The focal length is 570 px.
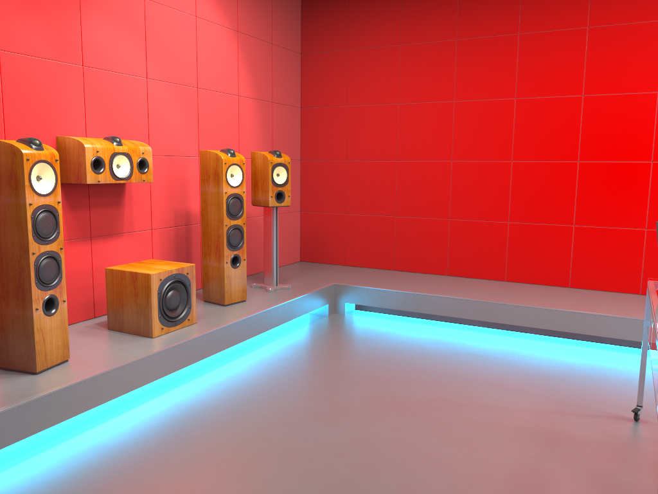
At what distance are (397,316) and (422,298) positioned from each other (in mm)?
386

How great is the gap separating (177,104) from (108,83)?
24.0 inches

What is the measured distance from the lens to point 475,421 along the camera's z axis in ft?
8.87

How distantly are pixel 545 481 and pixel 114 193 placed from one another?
286 centimetres

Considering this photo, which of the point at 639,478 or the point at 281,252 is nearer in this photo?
the point at 639,478

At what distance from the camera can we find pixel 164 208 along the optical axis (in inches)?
156

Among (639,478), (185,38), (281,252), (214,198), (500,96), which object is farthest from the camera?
(281,252)

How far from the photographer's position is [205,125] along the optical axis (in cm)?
429

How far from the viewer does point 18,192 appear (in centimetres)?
245

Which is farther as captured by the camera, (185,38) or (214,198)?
(185,38)

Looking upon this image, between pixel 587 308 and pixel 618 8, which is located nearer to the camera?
pixel 587 308

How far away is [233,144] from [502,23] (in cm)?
236

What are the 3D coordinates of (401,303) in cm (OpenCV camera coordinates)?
(56, 44, 439)

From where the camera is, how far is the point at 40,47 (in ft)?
10.0

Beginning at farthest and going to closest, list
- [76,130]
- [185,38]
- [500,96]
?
[500,96]
[185,38]
[76,130]

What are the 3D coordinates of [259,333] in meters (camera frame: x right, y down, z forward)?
(-0.45, 0.56, 3.72)

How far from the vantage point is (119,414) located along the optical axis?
2736 millimetres

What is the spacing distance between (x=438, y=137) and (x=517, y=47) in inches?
36.6

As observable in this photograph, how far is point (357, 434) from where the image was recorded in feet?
8.40

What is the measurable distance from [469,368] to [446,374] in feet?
0.62

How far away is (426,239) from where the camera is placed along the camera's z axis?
16.6ft

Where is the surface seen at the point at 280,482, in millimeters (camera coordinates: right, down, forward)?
(-184, 893, 2161)

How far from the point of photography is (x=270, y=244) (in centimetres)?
436
